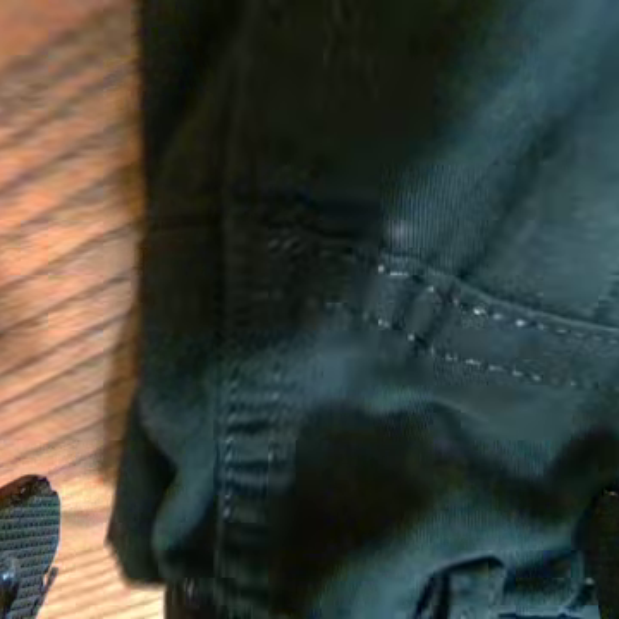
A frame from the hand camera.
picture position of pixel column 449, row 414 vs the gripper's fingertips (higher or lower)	Higher.
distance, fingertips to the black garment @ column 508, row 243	57 mm.
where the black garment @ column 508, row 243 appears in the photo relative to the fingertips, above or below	Above.
